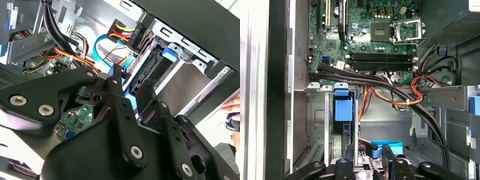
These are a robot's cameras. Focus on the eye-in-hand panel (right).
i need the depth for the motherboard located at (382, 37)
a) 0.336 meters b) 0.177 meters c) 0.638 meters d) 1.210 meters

a

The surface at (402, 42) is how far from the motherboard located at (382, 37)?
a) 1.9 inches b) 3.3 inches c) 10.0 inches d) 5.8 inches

a

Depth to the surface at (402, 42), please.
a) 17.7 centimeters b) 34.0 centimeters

b

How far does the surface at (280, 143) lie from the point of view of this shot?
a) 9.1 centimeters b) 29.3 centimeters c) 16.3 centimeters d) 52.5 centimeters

c

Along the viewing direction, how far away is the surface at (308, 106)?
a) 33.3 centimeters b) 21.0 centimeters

a

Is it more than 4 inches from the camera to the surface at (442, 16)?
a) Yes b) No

a

